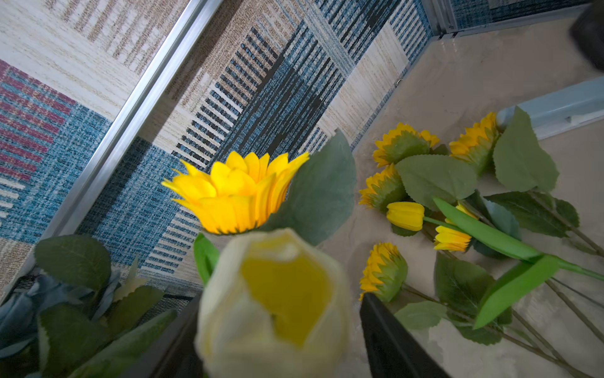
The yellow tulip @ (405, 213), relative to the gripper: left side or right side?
Right

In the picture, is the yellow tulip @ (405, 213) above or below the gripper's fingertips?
Above

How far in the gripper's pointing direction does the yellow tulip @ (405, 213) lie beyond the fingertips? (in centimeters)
~16.5 cm

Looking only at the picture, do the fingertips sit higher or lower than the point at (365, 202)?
Lower

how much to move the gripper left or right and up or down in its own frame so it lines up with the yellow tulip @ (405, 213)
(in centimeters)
14.7 cm right, 6.7 cm down

